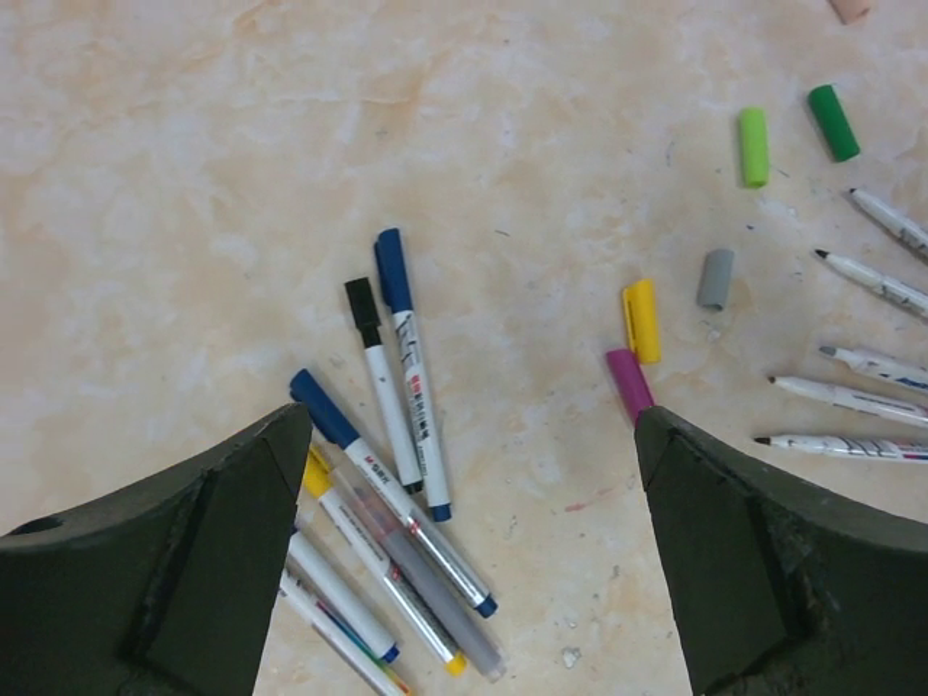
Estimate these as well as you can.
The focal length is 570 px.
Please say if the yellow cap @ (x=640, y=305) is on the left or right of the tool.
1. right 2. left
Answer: 1
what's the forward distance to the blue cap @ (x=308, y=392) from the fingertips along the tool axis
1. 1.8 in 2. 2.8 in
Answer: 2
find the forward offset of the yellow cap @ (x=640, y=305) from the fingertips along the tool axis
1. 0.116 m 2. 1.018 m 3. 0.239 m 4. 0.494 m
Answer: 1
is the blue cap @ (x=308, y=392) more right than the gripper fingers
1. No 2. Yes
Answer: 1
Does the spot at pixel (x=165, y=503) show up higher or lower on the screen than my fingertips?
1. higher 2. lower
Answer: 2
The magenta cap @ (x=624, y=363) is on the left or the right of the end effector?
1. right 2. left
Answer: 1
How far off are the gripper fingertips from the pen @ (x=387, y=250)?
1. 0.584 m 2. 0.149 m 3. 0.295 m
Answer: 2
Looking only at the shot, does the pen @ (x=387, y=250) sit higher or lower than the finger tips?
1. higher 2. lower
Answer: 1
